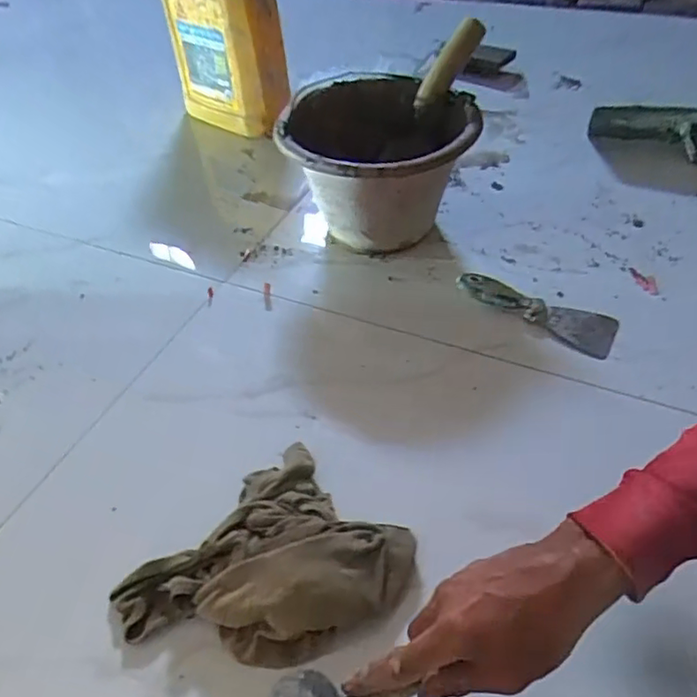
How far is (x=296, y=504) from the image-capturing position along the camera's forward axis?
1.705ft

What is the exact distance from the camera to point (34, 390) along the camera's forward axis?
0.684 meters

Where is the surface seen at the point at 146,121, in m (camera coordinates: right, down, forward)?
(-0.430, -0.485, 1.265)

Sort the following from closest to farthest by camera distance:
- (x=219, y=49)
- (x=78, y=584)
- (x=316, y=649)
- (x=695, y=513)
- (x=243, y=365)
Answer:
(x=695, y=513)
(x=316, y=649)
(x=78, y=584)
(x=243, y=365)
(x=219, y=49)

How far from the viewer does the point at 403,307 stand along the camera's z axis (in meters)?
0.734

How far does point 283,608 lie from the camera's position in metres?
0.451

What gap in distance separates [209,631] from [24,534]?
0.221 m

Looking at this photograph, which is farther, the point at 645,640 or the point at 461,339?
the point at 461,339

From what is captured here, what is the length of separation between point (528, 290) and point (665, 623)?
394 mm

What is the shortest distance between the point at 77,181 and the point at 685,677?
3.425 feet

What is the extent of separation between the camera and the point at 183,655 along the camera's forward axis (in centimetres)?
47.1

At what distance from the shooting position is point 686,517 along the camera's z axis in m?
0.360

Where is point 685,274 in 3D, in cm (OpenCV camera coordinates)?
(43.0, -9.4, 75.7)

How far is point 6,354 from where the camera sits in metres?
0.730

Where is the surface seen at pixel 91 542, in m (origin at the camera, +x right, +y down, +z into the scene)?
(-0.238, 0.180, 0.550)

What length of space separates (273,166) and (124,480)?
645 mm

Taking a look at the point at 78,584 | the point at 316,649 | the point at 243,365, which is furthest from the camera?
the point at 243,365

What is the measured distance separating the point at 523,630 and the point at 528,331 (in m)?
0.391

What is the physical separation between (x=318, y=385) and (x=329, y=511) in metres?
0.172

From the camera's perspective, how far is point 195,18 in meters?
1.034

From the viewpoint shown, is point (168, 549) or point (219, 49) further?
point (219, 49)

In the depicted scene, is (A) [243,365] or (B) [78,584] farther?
(A) [243,365]

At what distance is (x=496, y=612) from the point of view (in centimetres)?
36.3
